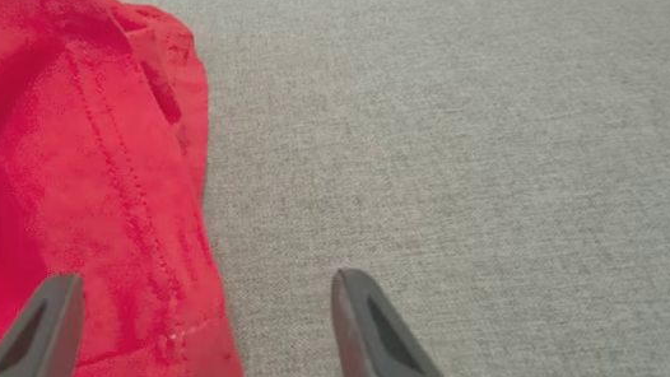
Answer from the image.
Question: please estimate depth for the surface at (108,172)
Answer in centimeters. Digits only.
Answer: 14.6

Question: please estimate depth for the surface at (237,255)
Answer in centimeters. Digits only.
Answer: 16.8

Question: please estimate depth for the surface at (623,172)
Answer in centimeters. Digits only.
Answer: 19.4

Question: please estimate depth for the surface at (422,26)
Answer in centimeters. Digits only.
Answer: 26.9

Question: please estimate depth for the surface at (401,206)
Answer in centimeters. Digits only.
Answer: 18.3

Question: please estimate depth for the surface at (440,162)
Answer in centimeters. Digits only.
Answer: 19.8

